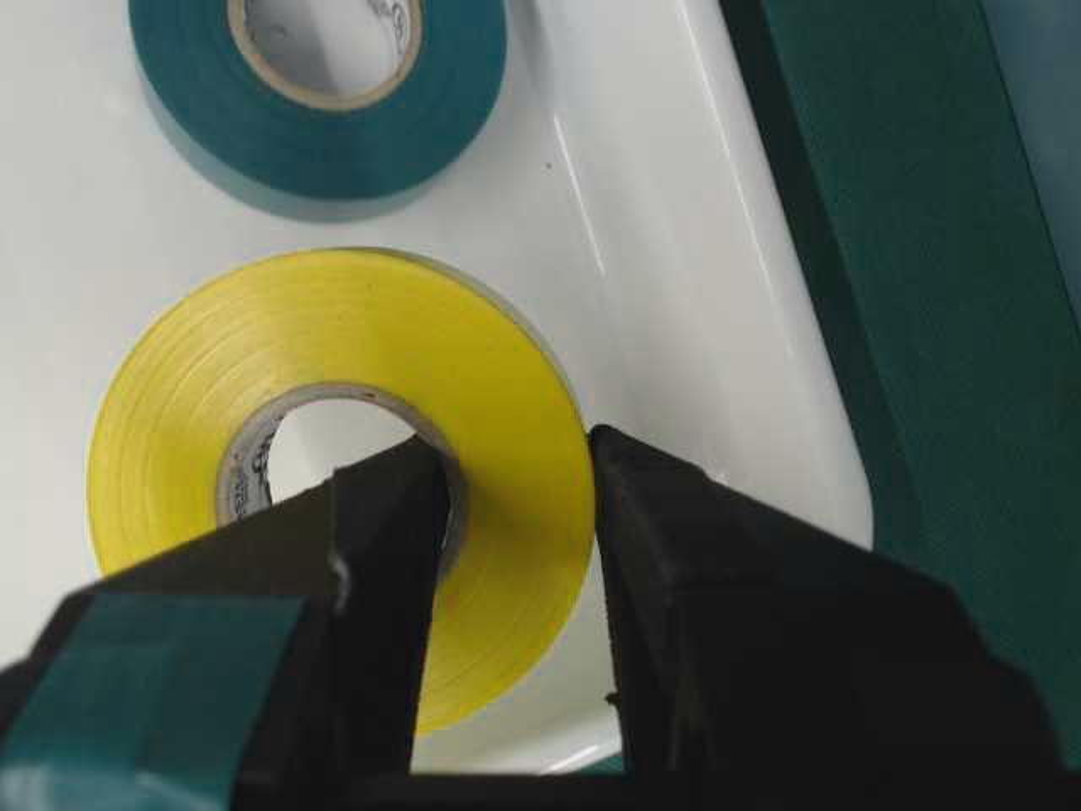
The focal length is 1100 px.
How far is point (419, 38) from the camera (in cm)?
22.2
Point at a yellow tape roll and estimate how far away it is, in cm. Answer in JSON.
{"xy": [389, 321], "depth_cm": 13.2}
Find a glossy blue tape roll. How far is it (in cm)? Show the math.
Location: (369, 144)
Edge pixels: (161, 99), (495, 99)
Size in the image = 495 - 161 = 334 px
Real size ~ 6.5 cm
Distance = focal length * real size / size in the image = 1100 * 6.5 / 334 = 21.4 cm
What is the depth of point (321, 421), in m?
0.225
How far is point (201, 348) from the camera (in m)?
0.132
